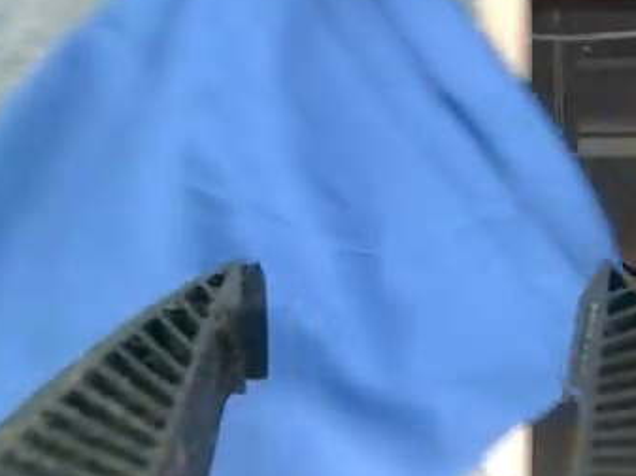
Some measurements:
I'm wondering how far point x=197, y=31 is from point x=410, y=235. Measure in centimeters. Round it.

Best guess: 8 centimeters.

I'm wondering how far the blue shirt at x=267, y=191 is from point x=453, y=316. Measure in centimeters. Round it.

Best guess: 6 centimeters.

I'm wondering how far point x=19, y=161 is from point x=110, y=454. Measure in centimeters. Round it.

Best guess: 17 centimeters.

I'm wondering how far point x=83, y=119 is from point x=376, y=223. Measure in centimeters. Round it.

Best guess: 9 centimeters.

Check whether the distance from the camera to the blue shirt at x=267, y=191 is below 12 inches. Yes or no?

yes

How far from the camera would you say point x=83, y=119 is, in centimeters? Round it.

The depth is 25 centimeters.

